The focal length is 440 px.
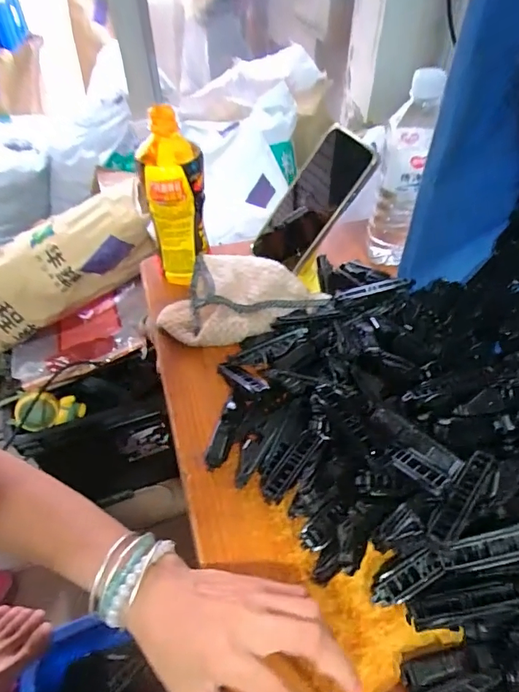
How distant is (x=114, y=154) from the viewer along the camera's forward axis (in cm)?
111.5

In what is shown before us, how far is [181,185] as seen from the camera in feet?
1.472

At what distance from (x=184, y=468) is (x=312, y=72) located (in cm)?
125.3

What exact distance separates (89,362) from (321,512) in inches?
22.16

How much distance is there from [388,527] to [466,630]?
7.9 cm

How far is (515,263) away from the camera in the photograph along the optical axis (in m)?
0.502

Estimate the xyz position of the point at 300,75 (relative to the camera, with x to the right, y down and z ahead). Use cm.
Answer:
(11.8, -78.2, 127.8)

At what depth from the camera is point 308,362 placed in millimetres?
430

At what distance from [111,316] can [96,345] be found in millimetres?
158

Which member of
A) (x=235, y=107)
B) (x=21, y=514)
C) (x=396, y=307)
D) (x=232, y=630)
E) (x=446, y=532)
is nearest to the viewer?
(x=232, y=630)

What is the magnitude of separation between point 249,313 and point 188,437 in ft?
0.492

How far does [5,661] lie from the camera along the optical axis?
17.94 inches

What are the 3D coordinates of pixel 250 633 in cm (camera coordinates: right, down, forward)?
(-0.5, 16.2, 25.0)

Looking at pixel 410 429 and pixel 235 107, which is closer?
pixel 410 429

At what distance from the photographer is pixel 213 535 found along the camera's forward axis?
34.3 cm

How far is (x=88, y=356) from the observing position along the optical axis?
77.0 cm

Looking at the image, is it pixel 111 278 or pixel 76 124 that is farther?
pixel 76 124

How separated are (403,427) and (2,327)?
0.762 meters

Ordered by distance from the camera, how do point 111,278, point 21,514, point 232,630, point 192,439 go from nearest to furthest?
1. point 232,630
2. point 21,514
3. point 192,439
4. point 111,278

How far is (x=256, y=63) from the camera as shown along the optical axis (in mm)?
1381

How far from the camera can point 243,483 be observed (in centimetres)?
36.0

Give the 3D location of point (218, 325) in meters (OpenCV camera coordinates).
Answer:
(-0.044, -0.022, 0.466)

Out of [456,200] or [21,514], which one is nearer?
[21,514]
